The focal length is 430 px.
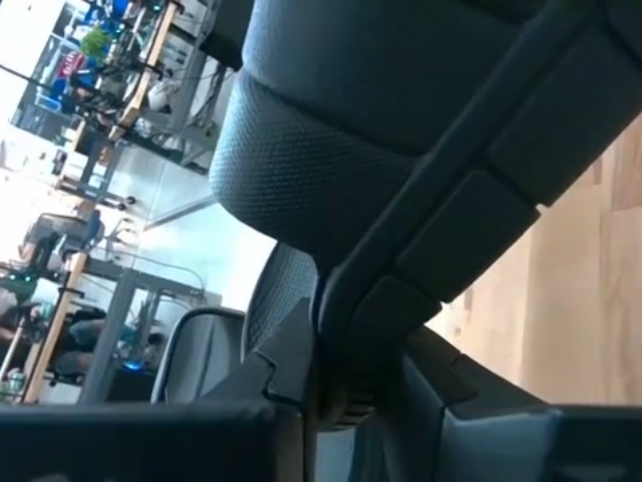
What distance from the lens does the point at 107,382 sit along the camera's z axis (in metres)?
2.483

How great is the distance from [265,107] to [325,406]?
0.197 feet

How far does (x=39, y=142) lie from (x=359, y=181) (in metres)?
4.226

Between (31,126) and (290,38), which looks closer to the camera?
(290,38)

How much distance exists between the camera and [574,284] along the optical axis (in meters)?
0.286

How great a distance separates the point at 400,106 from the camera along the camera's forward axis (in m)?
0.062

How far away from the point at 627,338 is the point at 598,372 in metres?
0.026

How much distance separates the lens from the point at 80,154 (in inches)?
144.13

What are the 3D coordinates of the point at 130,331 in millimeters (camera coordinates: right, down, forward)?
(-1290, 610, 2885)

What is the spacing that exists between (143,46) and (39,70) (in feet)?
3.111

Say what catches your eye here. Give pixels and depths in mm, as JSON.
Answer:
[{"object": "slide", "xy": [323, 174], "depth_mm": 69}]

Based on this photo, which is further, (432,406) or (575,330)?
(575,330)

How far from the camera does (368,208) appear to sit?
0.070m

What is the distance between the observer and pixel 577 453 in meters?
0.035

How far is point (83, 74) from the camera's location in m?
3.285

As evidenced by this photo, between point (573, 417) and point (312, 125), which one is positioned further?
point (312, 125)

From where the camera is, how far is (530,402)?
0.061 meters

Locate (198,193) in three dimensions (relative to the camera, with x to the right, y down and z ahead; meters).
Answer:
(-1.037, -0.401, 3.645)
